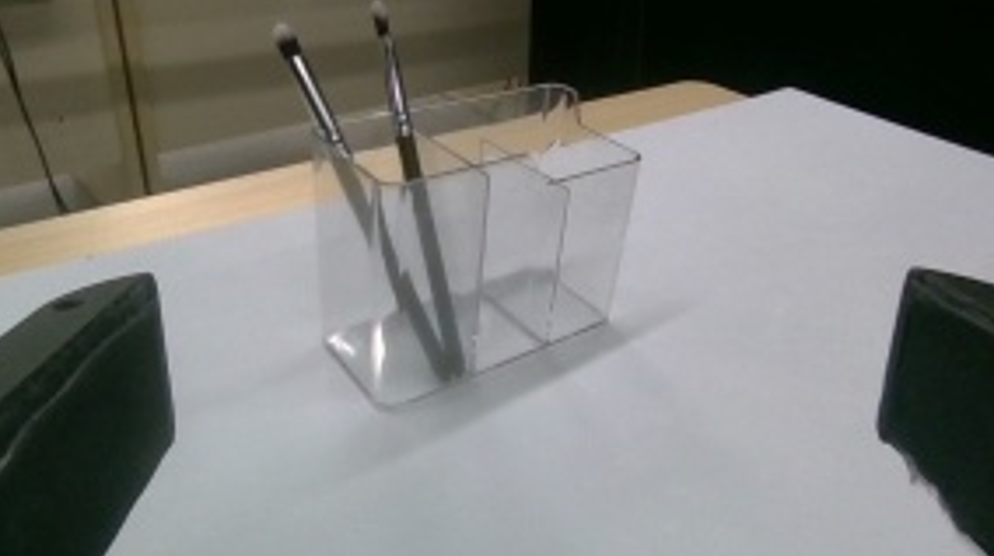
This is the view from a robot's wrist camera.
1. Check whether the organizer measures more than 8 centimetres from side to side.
yes
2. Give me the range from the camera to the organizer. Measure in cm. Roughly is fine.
28 centimetres
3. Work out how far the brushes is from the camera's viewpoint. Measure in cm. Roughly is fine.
30 centimetres
